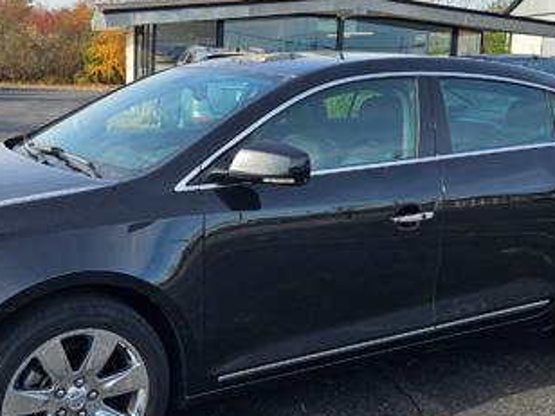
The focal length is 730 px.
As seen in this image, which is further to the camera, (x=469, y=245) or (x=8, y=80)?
(x=8, y=80)

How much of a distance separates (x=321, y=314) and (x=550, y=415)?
1.26 meters

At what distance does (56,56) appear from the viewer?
1962 inches

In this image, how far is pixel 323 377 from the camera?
3.75 m

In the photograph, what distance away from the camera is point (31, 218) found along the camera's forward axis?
2554mm

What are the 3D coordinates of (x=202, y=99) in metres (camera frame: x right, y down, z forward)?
(-0.35, -0.51, 3.38)

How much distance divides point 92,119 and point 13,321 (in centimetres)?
150

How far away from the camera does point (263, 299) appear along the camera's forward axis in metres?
3.02

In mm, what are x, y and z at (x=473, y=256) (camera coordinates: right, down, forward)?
(925, 228, 3571)

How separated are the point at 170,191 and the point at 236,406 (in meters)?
1.24

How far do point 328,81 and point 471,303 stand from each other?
1290mm

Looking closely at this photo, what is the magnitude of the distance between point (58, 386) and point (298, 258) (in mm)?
1080

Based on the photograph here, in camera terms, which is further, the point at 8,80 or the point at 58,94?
the point at 8,80

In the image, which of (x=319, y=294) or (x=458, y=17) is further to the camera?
(x=458, y=17)

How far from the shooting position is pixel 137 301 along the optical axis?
9.13 ft

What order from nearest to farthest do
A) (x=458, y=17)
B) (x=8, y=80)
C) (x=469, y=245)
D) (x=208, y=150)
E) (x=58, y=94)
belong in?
(x=208, y=150) → (x=469, y=245) → (x=458, y=17) → (x=58, y=94) → (x=8, y=80)

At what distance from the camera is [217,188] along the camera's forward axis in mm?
2891

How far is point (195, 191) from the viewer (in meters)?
2.85

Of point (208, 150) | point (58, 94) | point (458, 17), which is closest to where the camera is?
point (208, 150)

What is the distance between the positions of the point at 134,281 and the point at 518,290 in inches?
81.3

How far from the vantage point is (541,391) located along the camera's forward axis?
3.82 meters

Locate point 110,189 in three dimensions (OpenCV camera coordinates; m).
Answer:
(-0.63, -0.07, 2.73)

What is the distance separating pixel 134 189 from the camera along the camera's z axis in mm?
2751
